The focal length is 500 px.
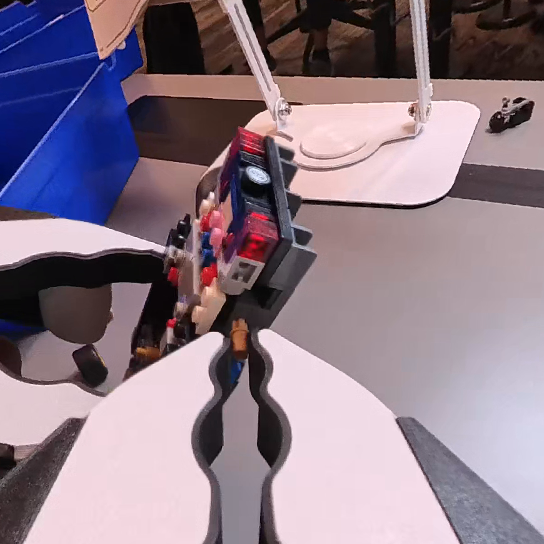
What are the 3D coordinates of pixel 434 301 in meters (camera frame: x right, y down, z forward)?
(0.101, 0.023, 0.327)

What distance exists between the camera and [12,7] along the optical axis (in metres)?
0.832

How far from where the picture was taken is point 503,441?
242 mm

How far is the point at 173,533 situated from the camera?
66mm

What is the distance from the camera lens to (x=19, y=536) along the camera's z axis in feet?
0.211

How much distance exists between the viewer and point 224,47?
10.123 ft

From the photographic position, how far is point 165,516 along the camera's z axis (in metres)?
0.069

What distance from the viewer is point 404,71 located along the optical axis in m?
2.307

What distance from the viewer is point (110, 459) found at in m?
0.080

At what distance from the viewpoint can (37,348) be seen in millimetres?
363
